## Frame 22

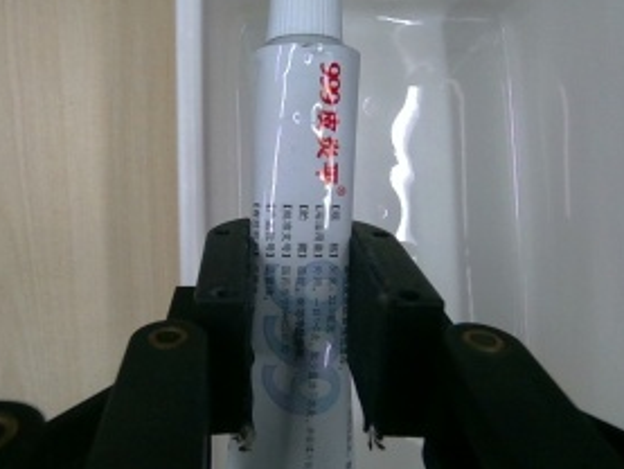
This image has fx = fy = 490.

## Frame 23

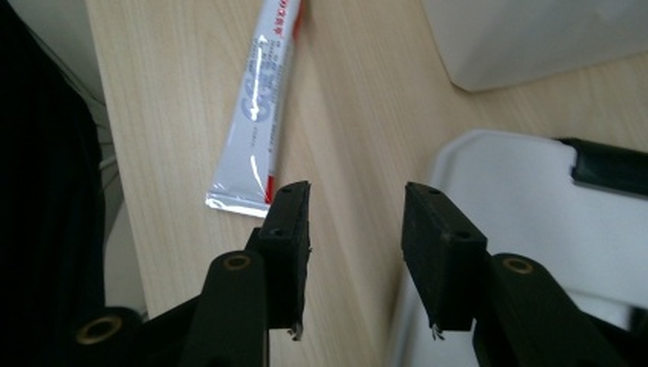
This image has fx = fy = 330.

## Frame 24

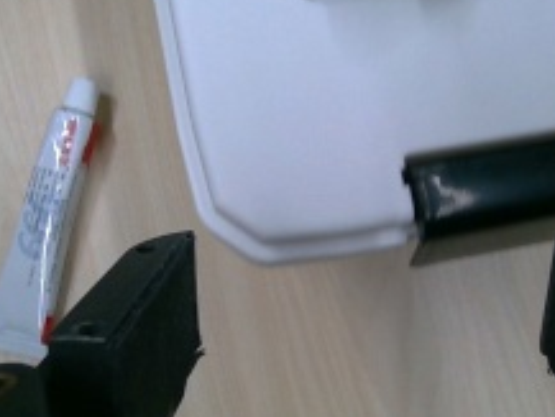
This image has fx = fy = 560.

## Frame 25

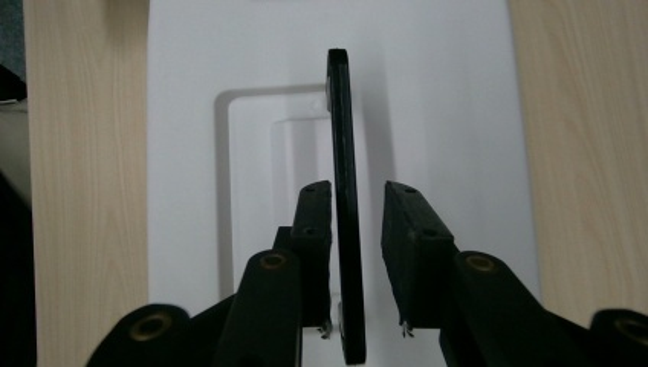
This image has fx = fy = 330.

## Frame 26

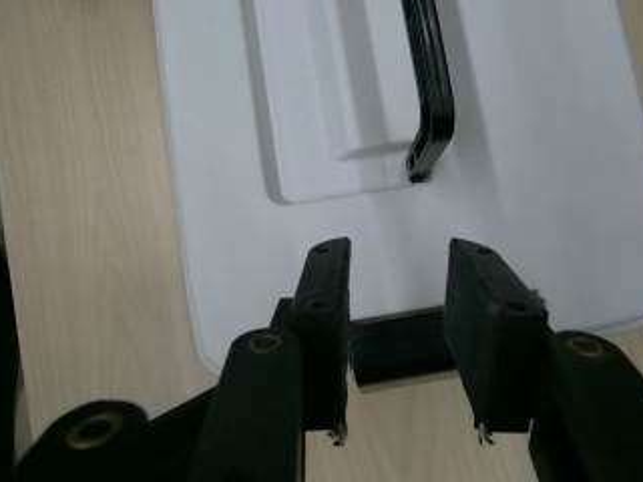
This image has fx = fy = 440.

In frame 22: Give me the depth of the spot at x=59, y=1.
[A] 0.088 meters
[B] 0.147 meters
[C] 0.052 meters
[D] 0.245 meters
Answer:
D
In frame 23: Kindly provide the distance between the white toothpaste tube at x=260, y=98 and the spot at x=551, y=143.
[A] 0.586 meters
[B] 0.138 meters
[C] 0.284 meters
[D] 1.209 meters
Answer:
B
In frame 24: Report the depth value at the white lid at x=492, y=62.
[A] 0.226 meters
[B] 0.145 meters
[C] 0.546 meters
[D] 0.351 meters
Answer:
B
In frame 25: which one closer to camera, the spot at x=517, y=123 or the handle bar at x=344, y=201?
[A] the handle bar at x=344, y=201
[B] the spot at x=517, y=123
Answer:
A
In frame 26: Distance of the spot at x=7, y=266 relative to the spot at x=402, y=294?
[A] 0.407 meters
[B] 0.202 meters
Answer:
A
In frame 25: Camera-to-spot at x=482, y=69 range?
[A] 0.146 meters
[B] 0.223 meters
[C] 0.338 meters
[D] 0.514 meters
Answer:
A
